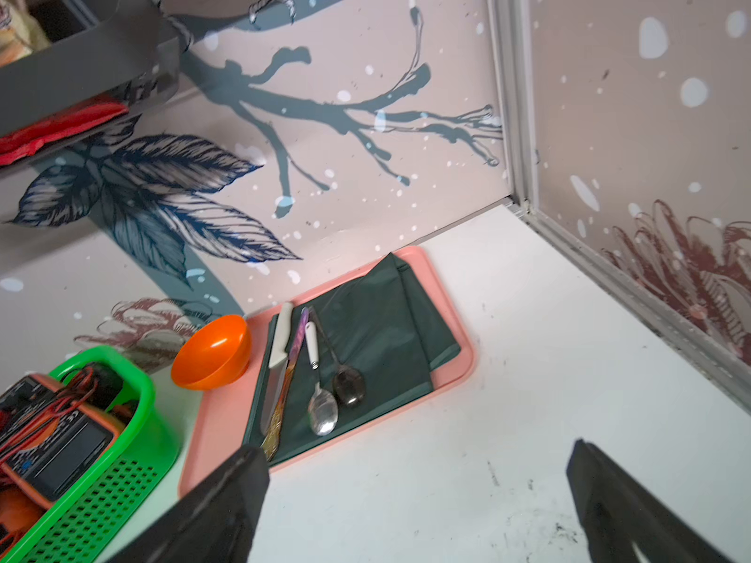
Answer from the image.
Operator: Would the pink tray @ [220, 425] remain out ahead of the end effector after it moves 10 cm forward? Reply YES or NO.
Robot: YES.
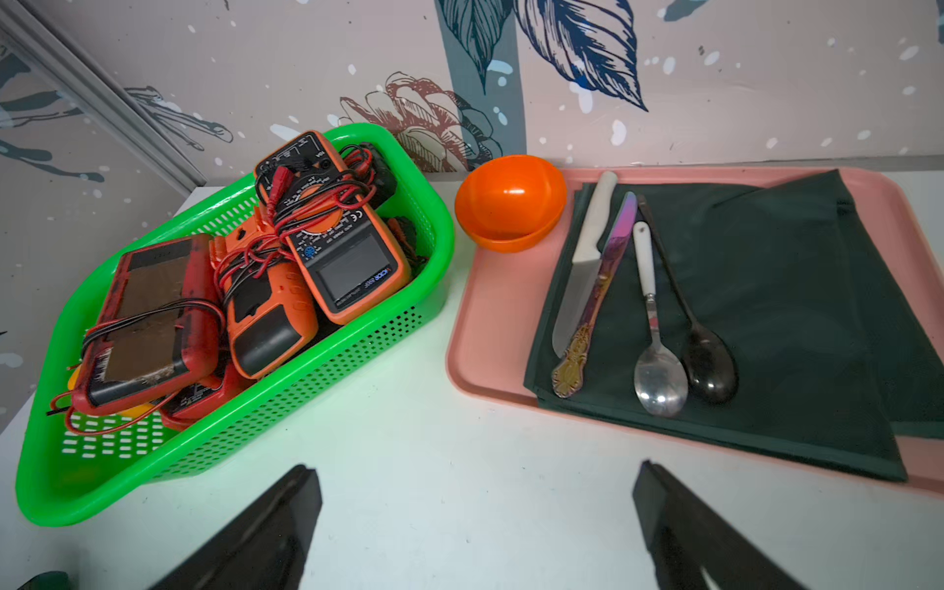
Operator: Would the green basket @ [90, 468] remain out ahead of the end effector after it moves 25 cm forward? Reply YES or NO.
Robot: NO.
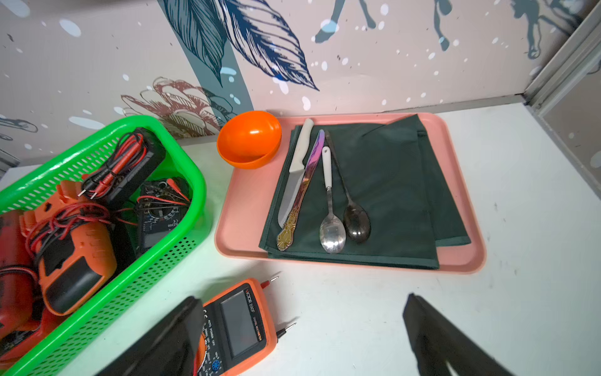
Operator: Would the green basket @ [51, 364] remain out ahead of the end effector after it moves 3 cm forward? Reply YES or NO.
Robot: YES.
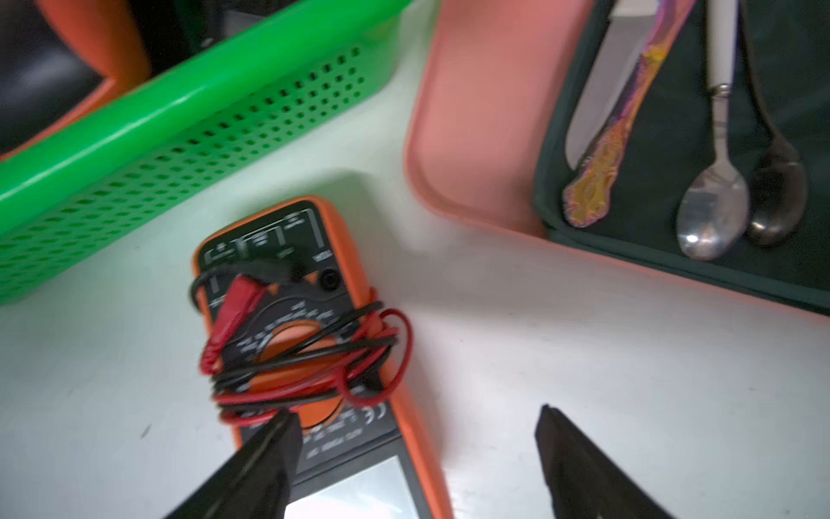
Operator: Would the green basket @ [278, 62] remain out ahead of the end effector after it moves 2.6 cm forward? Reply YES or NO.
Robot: YES.
